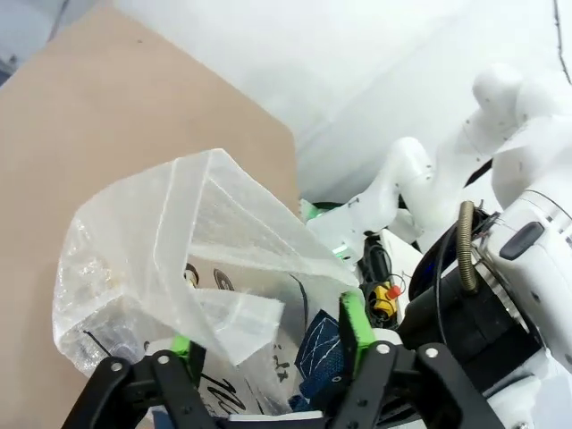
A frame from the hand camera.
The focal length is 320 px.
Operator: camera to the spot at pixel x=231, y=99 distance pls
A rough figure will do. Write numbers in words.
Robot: Seventy centimetres.
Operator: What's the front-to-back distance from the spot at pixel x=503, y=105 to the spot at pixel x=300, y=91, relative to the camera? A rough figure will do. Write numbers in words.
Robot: Ninety-three centimetres.
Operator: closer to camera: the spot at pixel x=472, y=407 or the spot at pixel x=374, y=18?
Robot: The spot at pixel x=472, y=407.
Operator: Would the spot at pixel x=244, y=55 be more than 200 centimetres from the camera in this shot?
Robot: No.
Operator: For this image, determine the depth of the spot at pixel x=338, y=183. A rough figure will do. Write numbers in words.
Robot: One hundred ninety-one centimetres.
